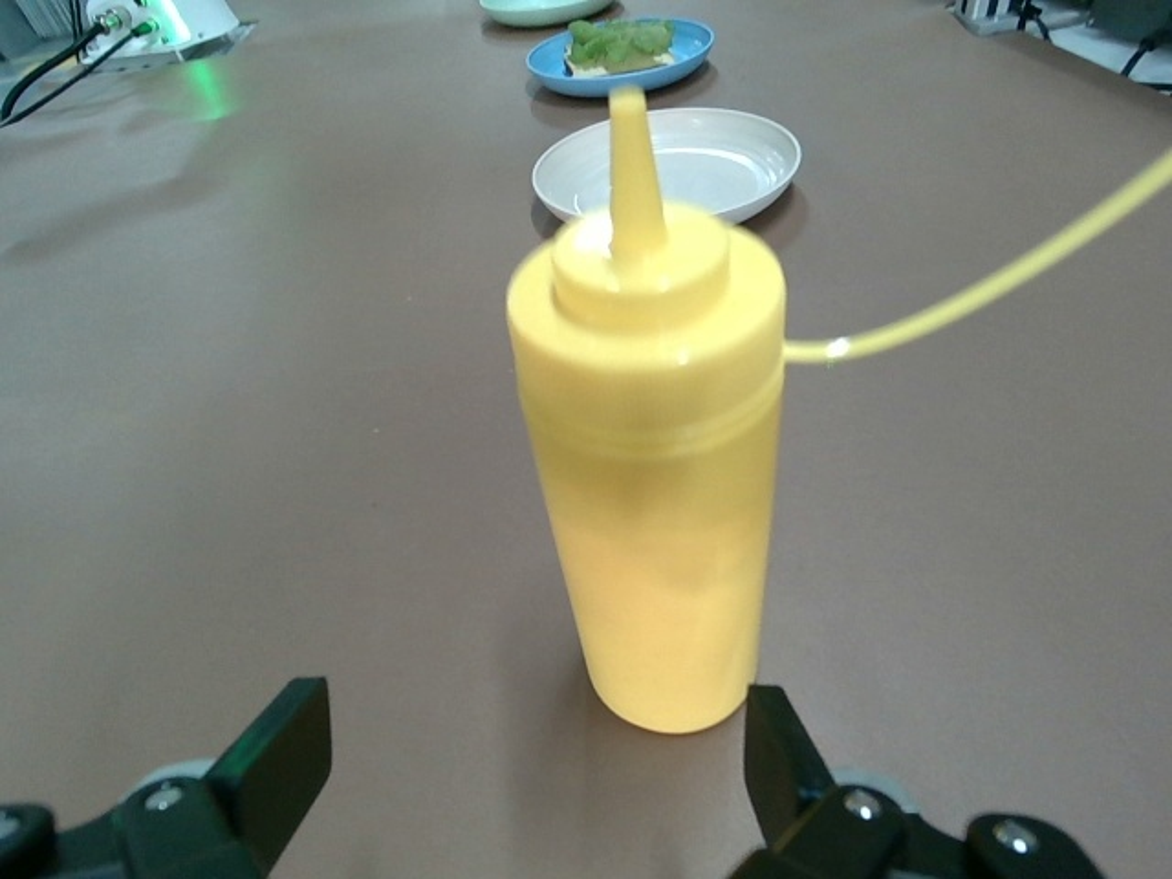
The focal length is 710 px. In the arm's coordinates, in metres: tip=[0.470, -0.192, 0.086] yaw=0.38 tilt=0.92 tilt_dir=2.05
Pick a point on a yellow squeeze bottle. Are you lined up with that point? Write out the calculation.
Yellow squeeze bottle: pixel (649, 312)
Spot straight below the gripper: (596, 830)
Gap right in the picture ≈ 0.034 m
Gap up in the picture ≈ 0.039 m
Picture right, in the arm's axes = (cos(yaw), sin(yaw)) = (cos(0.38), sin(0.38)) = (0.929, 0.371)
Picture up, in the arm's axes = (-sin(yaw), cos(yaw)) = (-0.371, 0.929)
Move = gap right · picture right + gap up · picture up = 0.034 · (0.929, 0.371) + 0.039 · (-0.371, 0.929) = (0.017, 0.049) m
New position = tip + move = (0.470, -0.192) + (0.017, 0.049) = (0.487, -0.143) m
Length of the move = √(0.017² + 0.049²) = 0.052 m
Lined up (within 0.02 m)? 0.052 ≥ 0.02, so no
